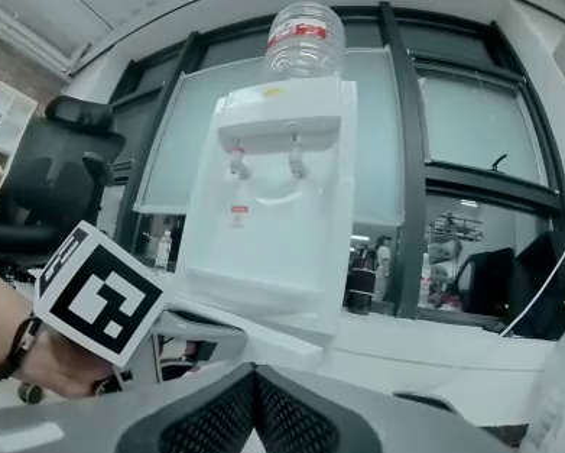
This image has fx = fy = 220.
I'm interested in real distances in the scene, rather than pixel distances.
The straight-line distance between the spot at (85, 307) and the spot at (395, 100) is 1465 millimetres.
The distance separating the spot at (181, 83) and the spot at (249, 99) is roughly 1704 millimetres.
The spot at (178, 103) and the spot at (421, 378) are 2119 millimetres apart.
